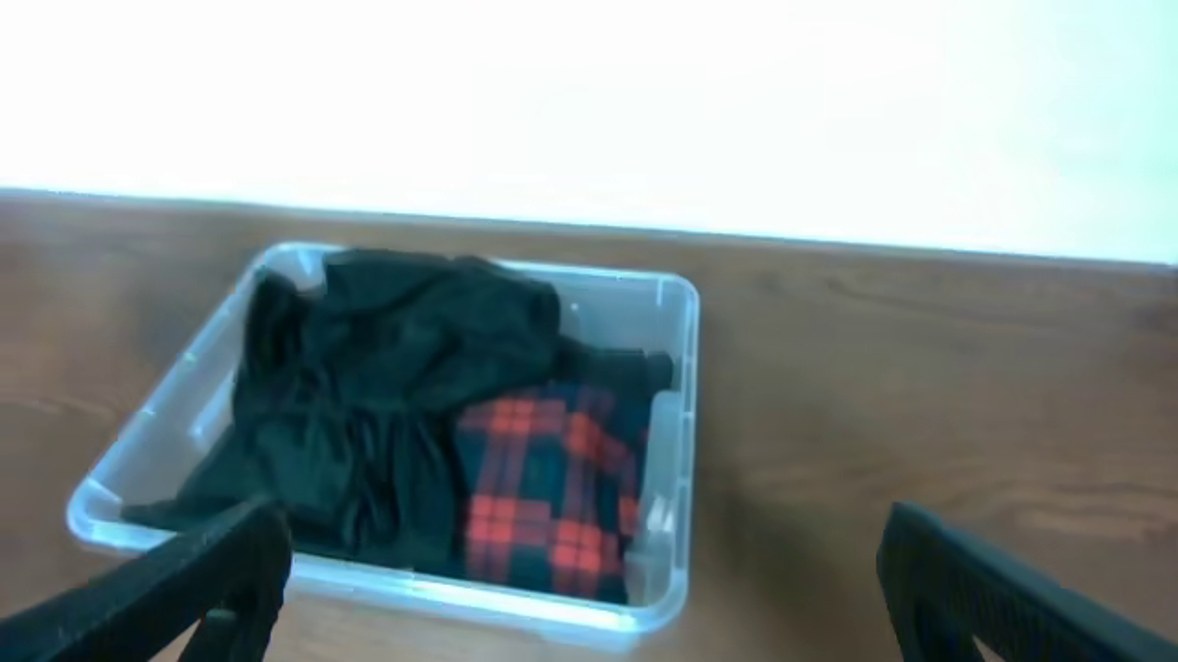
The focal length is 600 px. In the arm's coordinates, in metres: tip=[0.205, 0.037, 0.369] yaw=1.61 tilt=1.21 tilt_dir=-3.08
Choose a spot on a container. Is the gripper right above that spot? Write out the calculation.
Container: at (672, 458)
Where the gripper would land: below the image
Offset right in the image ~ 0.040 m
Offset up in the image ~ 0.183 m
Image right, in the arm's axes = (cos(yaw), sin(yaw)) = (cos(1.61), sin(1.61)) = (-0.039, 0.999)
Image up, in the arm's axes = (-sin(yaw), cos(yaw)) = (-0.999, -0.039)
Move = offset right * image right + offset up * image up = 0.040 * (-0.039, 0.999) + 0.183 * (-0.999, -0.039) = (-0.184, 0.033) m
Goal = tip + move = (0.205, 0.037) + (-0.184, 0.033) = (0.021, 0.070) m
Distance to move = sqrt((-0.184)**2 + 0.033**2) = 0.187 m
Lined up (within 0.02 m)? 0.187 >= 0.02, so no
